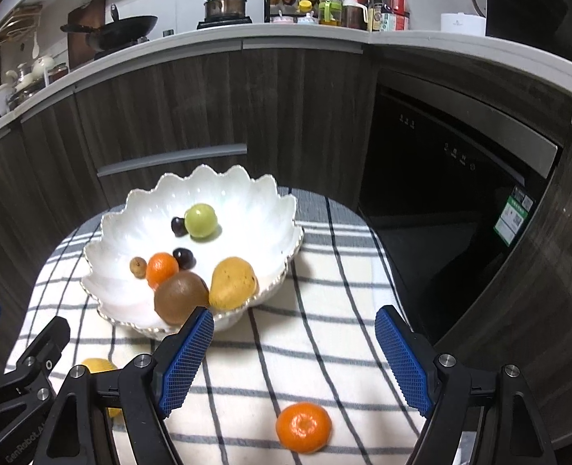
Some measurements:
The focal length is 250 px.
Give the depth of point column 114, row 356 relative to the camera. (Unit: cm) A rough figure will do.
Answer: 21 cm
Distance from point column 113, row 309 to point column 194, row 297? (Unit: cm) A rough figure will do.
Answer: 10 cm
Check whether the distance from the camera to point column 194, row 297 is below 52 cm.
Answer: Yes
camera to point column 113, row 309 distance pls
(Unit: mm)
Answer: 217 mm
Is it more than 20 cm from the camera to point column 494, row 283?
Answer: Yes
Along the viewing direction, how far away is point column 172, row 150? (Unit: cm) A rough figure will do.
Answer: 75 cm
